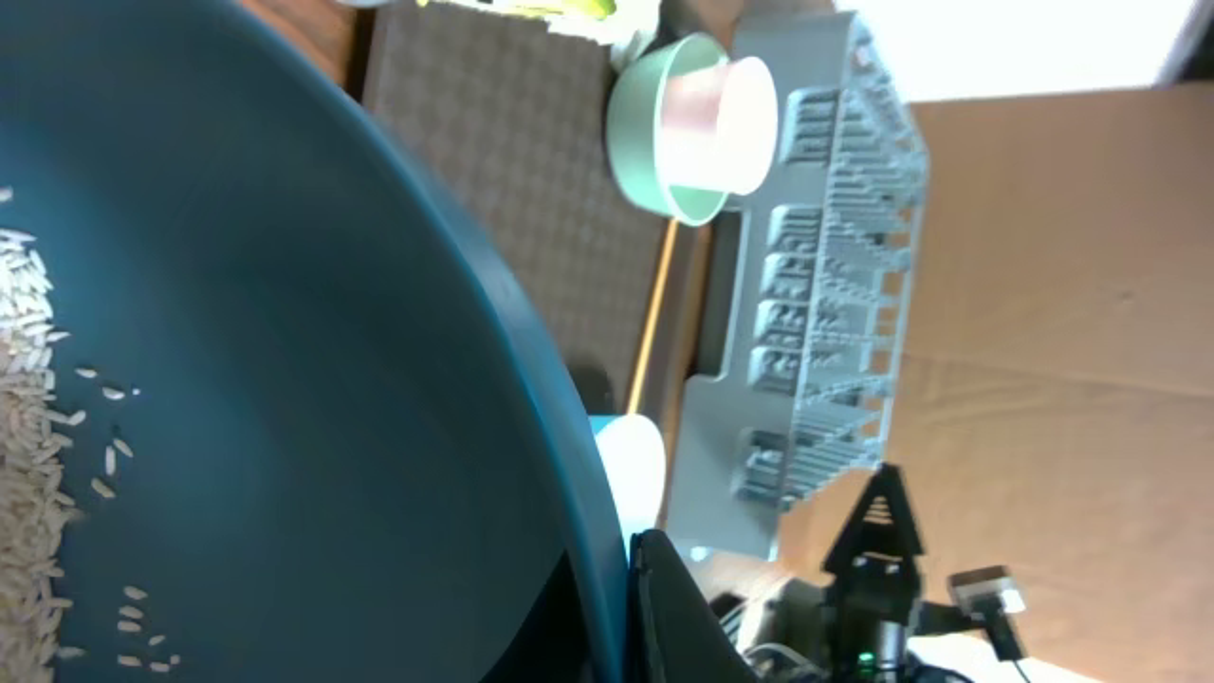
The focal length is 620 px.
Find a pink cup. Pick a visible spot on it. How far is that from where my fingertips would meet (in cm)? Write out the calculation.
Where the fingertips would meet: pixel (605, 561), depth ~ 9.5 cm
Pink cup: pixel (717, 101), depth ~ 33.9 cm
Forward = object depth - fingertip depth = 33.9 - 9.5 = 24.4 cm
Right of the fingertips ~ 6.0 cm
Down from the fingertips ~ -16.7 cm
Total distance = sqrt(forward**2 + right**2 + down**2) = sqrt(24.4**2 + 6.0**2 + (-16.7)**2) = 30.2 cm
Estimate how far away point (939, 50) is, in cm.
83.3
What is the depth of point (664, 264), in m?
0.475
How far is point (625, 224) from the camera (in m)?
0.432
